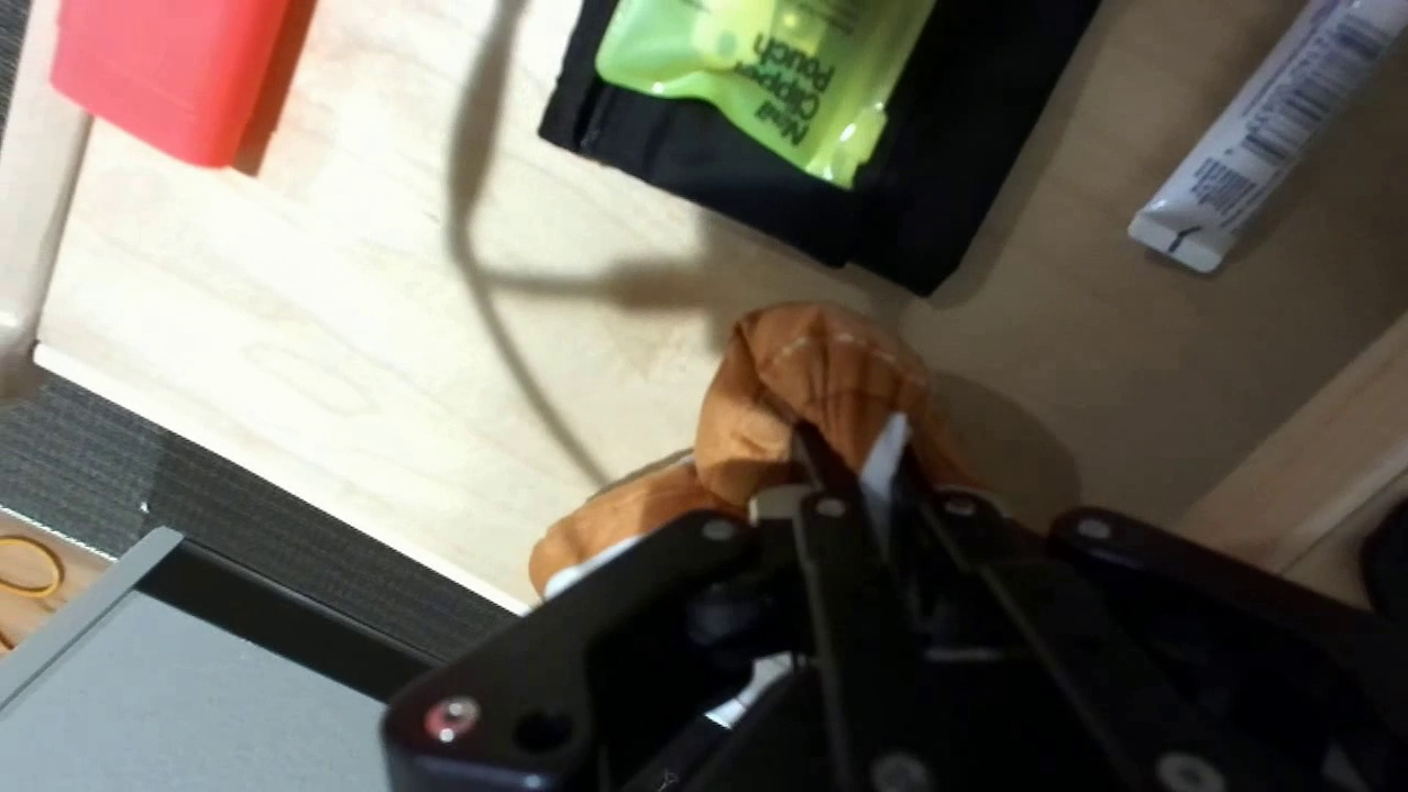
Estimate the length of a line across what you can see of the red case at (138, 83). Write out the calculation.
Actual span ~ 4.7 cm
Edge pixels: (53, 83), (262, 83)
Span in the image = 262 - 53 = 209 px
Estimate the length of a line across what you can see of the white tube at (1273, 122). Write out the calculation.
Actual span ~ 1.9 cm
Edge pixels: (1237, 94), (1307, 149)
Span in the image = sqrt((1307 - 1237)**2 + (149 - 94)**2) = 89 px
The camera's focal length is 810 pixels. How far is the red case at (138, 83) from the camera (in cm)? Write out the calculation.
Distance from the camera = focal length * actual span / span in the image = 810 * 4.7 / 209 = 18.2 cm
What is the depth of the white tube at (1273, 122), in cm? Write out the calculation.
Distance from the camera = focal length * actual span / span in the image = 810 * 1.9 / 89 = 17.3 cm
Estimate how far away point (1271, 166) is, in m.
0.175
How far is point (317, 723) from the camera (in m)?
1.045
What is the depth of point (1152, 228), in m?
0.189
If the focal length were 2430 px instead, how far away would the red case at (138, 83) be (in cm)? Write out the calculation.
Distance from the camera = focal length * actual span / span in the image = 2430 * 4.7 / 209 = 54.6 cm
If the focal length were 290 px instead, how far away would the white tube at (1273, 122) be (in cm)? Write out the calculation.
Distance from the camera = focal length * actual span / span in the image = 290 * 1.9 / 89 = 6.2 cm
